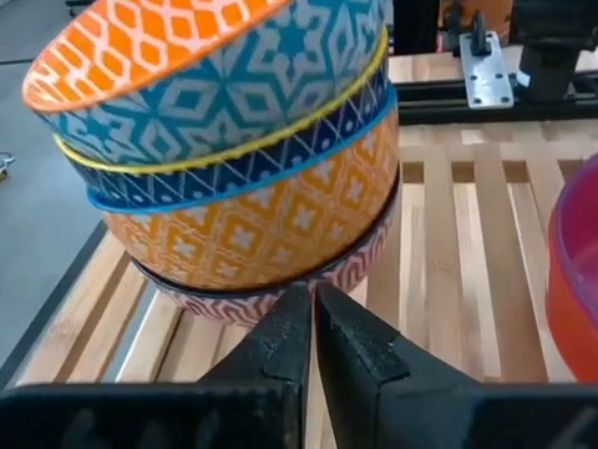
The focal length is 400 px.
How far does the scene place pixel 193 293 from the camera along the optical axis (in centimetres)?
13.3

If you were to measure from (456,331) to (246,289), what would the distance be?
9.6 cm

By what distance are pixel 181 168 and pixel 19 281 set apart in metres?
1.958

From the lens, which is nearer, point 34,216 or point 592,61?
point 592,61

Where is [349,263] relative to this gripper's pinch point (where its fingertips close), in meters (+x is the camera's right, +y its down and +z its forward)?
(0.014, -0.007, 0.030)

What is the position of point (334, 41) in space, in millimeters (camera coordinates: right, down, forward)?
(9, -45, 100)

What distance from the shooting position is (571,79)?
0.474 m

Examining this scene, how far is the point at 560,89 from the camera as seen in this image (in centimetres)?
47.8

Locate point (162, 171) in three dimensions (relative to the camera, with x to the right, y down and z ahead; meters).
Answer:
(-0.035, -0.014, 0.102)

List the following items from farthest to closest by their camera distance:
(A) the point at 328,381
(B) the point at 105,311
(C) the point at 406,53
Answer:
(C) the point at 406,53 → (B) the point at 105,311 → (A) the point at 328,381

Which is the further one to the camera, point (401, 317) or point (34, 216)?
point (34, 216)

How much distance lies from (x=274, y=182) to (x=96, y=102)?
0.154ft

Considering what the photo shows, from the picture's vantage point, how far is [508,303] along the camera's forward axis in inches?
7.00

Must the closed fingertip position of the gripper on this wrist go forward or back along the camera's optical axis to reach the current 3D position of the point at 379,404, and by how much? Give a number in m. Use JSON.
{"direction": "back", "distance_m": 0.052}

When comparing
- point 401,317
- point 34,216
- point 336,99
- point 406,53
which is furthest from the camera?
point 34,216

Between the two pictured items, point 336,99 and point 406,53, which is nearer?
point 336,99

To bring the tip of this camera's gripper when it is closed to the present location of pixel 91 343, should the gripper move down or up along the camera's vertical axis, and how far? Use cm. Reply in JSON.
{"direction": "down", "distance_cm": 4.0}

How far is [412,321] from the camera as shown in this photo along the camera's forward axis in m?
0.179

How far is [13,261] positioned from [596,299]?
2119 mm

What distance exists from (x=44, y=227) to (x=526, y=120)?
202.4 cm

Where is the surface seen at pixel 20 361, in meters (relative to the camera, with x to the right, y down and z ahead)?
(-1.008, 0.494, 1.385)

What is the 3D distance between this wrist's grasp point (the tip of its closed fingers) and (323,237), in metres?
0.024

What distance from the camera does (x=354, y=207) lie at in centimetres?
12.9

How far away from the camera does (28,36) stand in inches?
142.73

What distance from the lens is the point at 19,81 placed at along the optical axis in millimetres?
3062

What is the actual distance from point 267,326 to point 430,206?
0.540ft

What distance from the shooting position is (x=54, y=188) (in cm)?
205.0
